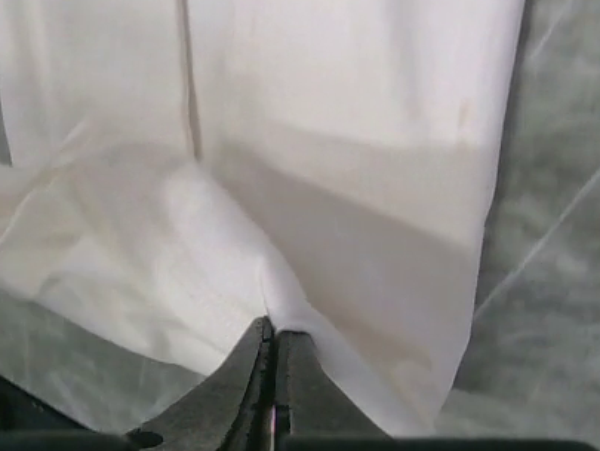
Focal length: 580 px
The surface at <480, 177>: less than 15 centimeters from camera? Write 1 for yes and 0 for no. 0
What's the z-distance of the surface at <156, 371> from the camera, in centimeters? about 32.1 centimeters
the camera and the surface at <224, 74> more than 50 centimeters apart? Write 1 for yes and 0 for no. 0
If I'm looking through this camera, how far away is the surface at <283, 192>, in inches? about 9.5 inches
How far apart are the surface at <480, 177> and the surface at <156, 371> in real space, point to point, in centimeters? about 21.1 centimeters
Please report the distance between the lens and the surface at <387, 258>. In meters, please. about 0.225 meters
